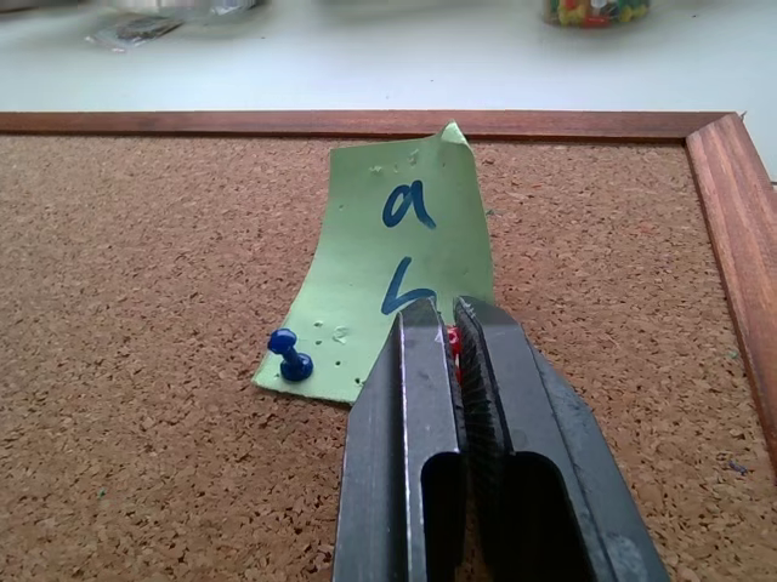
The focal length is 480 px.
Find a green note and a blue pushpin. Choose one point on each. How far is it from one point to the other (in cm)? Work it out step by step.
Green note: pixel (403, 230), depth ≈ 12.7 cm
Blue pushpin: pixel (298, 364), depth ≈ 10.7 cm
Offset across the image ≈ 4.1 cm
Depth offset = 12.7 - 10.7 = 2.0 cm
Straight-line distance = √(offset across the image² + depth offset²) = √(4.1² + 2.0²) = 4.6 cm
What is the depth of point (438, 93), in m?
0.231
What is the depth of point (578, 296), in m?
0.115
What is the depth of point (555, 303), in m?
0.115
